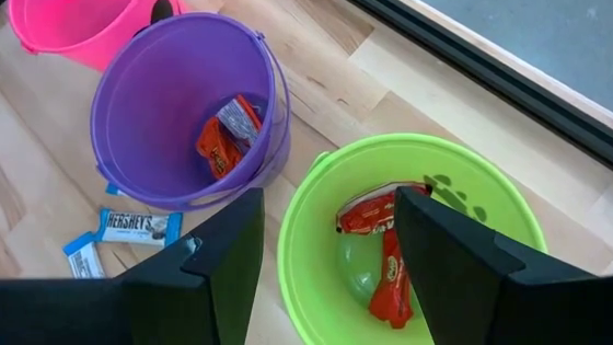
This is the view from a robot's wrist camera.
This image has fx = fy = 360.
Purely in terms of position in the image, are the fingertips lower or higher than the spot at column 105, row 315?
The fingertips are higher in the image.
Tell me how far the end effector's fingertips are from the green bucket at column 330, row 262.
Distance is 20.5 centimeters.
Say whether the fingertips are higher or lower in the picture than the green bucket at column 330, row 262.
The fingertips are higher in the picture.
